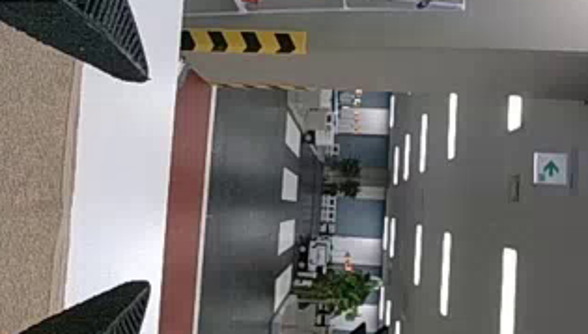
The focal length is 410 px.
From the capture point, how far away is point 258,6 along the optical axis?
2215 millimetres

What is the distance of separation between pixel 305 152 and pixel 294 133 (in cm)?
175.3

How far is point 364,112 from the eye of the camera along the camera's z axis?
1122.3 centimetres

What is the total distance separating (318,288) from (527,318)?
18.691ft

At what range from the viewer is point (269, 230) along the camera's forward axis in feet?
19.241

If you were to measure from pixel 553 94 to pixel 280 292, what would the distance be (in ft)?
18.005

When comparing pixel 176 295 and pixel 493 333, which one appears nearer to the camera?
pixel 176 295

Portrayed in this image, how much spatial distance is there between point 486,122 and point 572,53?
2976 mm

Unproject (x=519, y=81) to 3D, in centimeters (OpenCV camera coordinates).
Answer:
(139.1, -52.9, 244.7)

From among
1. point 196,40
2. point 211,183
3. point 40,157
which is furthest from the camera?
point 211,183

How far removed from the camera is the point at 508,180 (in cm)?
388.2

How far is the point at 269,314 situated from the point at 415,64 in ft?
16.058

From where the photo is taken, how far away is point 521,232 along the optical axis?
3603mm

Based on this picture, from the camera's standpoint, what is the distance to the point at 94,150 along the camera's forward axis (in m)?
0.435

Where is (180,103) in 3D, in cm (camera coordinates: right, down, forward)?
(-75.7, -42.3, 274.7)

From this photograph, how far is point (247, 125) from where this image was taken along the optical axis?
432.4cm

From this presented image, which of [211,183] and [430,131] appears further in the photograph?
[430,131]

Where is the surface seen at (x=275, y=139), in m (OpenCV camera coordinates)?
(-0.265, -0.405, 5.952)

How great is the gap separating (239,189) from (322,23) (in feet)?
7.689

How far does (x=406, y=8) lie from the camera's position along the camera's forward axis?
2.083 meters

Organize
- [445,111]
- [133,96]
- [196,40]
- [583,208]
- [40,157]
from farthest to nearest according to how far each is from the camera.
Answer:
[445,111]
[583,208]
[196,40]
[133,96]
[40,157]

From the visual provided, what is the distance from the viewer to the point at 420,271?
780.9 centimetres

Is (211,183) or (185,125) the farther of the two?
(211,183)
